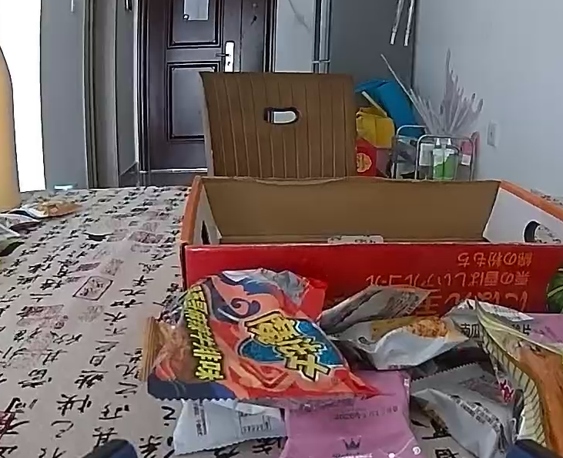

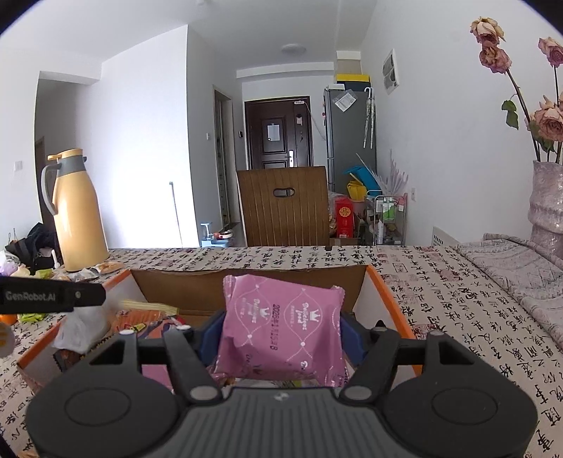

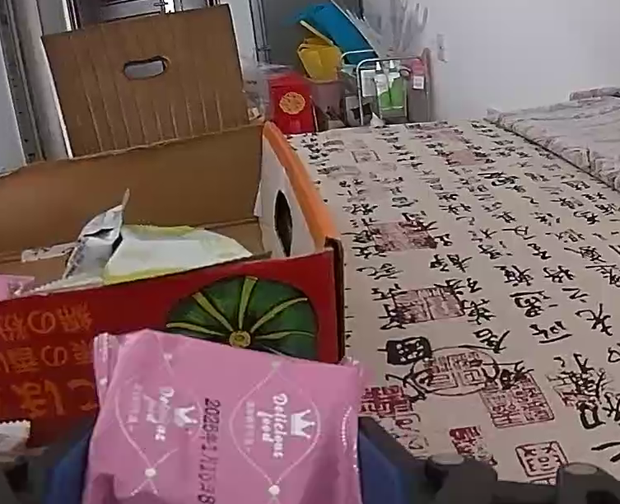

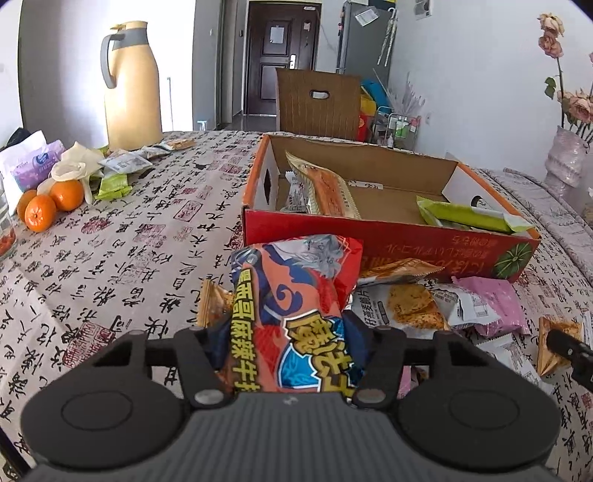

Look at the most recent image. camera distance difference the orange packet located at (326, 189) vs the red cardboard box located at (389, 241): 3.4 in
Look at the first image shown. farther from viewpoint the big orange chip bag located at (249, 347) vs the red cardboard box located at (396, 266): the red cardboard box
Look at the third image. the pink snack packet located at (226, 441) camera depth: 4.8 in
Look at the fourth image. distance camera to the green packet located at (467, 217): 10.5 in
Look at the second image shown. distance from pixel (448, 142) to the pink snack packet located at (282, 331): 54.0 in
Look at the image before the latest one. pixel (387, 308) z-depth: 12.2 in
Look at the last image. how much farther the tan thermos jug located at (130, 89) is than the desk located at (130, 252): 7.4 in
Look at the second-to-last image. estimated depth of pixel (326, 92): 84.7 in
